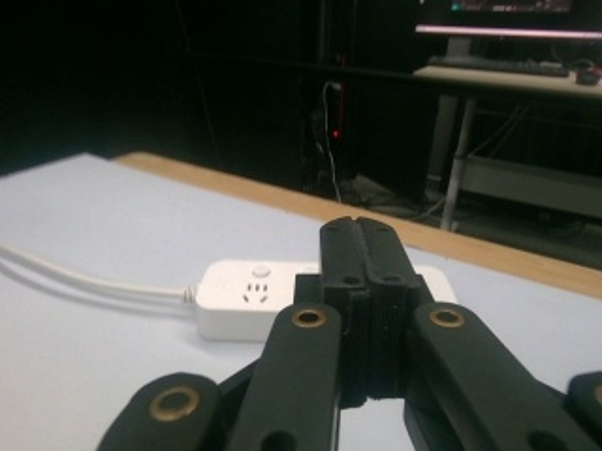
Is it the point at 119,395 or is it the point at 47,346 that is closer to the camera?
the point at 119,395

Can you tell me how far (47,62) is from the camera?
1.100 m

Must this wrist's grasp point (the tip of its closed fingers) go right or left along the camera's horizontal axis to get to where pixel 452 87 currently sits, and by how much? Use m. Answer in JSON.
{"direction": "right", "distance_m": 0.396}

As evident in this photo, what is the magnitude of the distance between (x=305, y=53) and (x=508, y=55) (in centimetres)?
80.0

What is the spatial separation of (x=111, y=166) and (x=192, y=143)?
107.2 centimetres

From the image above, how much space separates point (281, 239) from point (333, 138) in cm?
186.3

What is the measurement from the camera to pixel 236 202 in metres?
0.551

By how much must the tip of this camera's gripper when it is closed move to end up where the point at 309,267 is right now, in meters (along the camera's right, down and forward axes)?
(-0.004, 0.030, 0.244)

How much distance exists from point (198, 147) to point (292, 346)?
1756 mm

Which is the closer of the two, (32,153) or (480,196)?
(32,153)

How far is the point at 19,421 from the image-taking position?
0.250 m

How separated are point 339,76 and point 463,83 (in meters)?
0.358

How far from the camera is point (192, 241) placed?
0.453 metres

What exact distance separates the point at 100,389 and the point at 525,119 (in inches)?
79.70

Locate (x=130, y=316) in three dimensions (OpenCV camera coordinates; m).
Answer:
(-0.140, 0.075, 0.338)

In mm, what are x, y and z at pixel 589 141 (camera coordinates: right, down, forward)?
(1241, -360, 1716)

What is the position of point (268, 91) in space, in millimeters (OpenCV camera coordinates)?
(-133, -551, 1675)

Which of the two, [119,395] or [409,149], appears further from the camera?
[409,149]

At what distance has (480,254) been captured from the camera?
47.8 cm

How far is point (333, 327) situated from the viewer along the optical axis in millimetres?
68

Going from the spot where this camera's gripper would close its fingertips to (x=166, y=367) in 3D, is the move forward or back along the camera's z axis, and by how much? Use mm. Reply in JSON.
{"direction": "forward", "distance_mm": 180}

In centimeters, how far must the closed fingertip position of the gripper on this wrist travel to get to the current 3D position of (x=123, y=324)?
27.7

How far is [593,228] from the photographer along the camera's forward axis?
1993mm

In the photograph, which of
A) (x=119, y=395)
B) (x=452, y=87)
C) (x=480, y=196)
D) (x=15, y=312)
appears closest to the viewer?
(x=119, y=395)

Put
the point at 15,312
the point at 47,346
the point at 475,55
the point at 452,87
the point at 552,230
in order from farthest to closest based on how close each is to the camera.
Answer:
the point at 552,230
the point at 475,55
the point at 452,87
the point at 15,312
the point at 47,346

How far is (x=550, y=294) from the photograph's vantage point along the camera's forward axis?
1.252 ft

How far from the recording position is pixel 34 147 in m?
1.118
